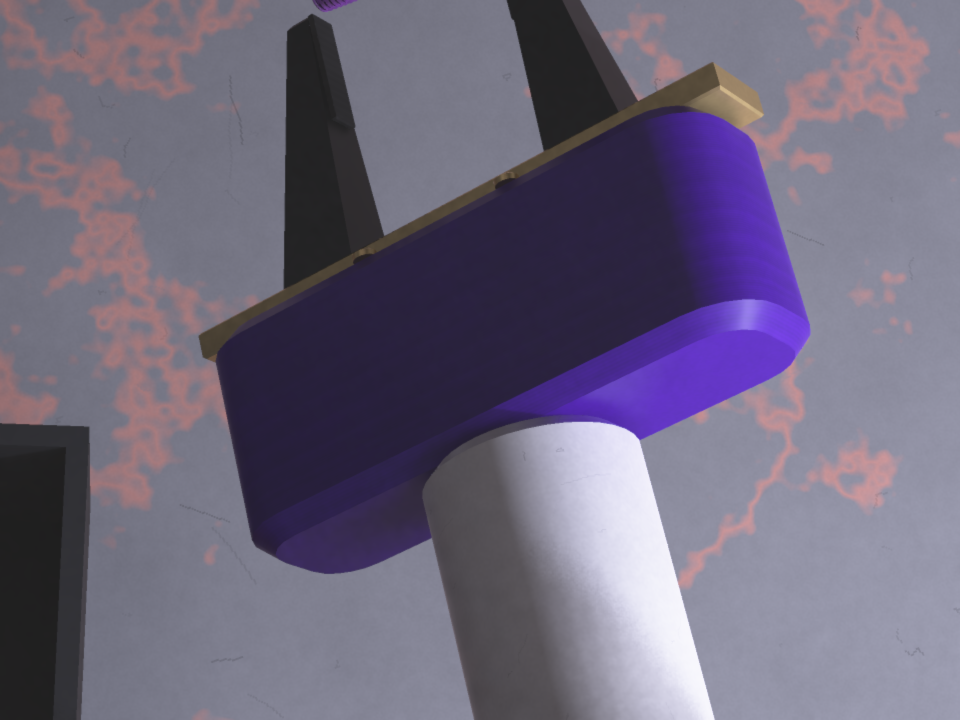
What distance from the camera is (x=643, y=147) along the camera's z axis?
1.718ft

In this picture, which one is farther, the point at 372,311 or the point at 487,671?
the point at 372,311

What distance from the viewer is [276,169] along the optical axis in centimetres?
81.0

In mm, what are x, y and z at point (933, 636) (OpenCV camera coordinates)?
(125, 76, 791)

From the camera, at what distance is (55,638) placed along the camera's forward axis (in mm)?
757

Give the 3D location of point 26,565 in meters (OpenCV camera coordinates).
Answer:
(-0.120, 0.055, 0.763)

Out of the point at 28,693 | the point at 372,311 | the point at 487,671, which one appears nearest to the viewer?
the point at 487,671

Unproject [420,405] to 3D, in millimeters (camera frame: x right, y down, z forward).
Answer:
(-11, 8, 537)

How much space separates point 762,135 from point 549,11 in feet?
0.924

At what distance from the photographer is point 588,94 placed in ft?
1.793

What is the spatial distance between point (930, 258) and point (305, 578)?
0.670 ft

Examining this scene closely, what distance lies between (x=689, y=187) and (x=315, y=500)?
3.70 inches

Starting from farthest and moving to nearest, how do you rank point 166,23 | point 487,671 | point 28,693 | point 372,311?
point 166,23, point 28,693, point 372,311, point 487,671

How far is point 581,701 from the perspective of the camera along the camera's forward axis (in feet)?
1.640

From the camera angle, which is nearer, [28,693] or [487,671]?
[487,671]

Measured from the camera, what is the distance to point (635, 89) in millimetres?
831

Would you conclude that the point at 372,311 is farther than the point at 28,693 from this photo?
No

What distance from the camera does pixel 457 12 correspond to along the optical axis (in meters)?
0.832

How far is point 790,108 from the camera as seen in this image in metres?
0.836

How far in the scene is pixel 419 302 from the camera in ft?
1.781

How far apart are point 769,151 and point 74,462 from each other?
0.789 ft

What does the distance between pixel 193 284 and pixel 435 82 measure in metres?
0.093

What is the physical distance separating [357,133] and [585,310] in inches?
12.01
